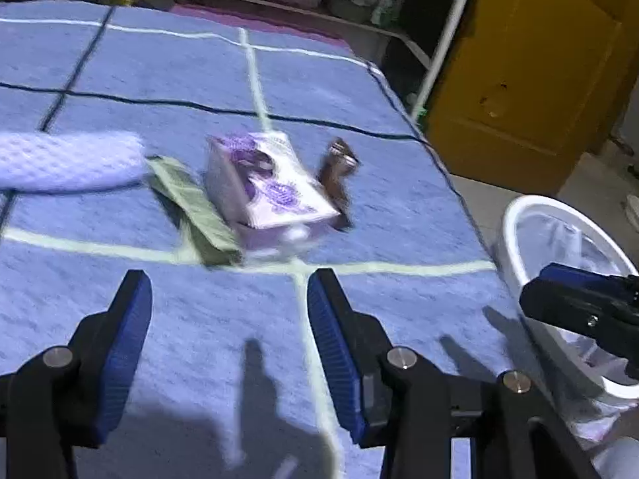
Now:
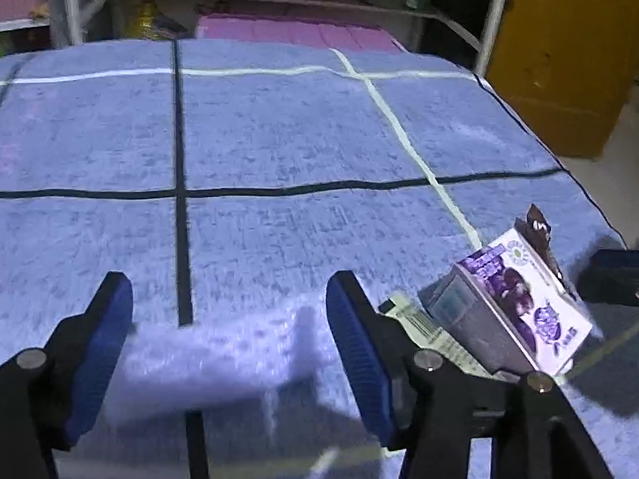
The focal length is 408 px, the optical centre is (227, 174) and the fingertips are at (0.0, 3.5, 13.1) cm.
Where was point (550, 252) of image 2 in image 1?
[346, 176]
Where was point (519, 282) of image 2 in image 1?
[265, 162]
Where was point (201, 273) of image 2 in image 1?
[53, 131]
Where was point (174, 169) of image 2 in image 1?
[68, 79]
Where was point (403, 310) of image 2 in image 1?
[167, 164]
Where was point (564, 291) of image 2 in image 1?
[319, 185]
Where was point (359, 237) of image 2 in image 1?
[173, 132]
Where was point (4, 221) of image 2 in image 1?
out of view
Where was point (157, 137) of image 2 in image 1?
[67, 61]
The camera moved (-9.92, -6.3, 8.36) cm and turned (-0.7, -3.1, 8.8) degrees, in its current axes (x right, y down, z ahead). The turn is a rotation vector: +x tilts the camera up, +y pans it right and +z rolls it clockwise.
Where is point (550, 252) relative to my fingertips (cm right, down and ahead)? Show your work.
Match in image 1: (346, 176)
Lens distortion: too large to triangulate
Depth by eye ≈ 17.9 cm
Right of the camera ≈ 18.8 cm
Down from the camera ≈ 4.6 cm
From the fingertips = (right, down, depth) − fingertips = (18.8, 4.6, 17.9) − (0.0, 3.5, 13.1) = (18.8, 1.1, 4.8) cm
If I closed now, would that point be between the fingertips? no
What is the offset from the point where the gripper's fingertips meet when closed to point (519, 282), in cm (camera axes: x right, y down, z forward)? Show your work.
Match in image 1: (265, 162)
Lens distortion: too large to triangulate
Depth by eye ≈ 14.5 cm
Right of the camera ≈ 13.2 cm
Down from the camera ≈ 4.9 cm
From the fingertips = (right, down, depth) − fingertips = (13.2, 4.9, 14.5) − (0.0, 3.5, 13.1) = (13.2, 1.4, 1.4) cm
If I closed now, would that point be between the fingertips? no
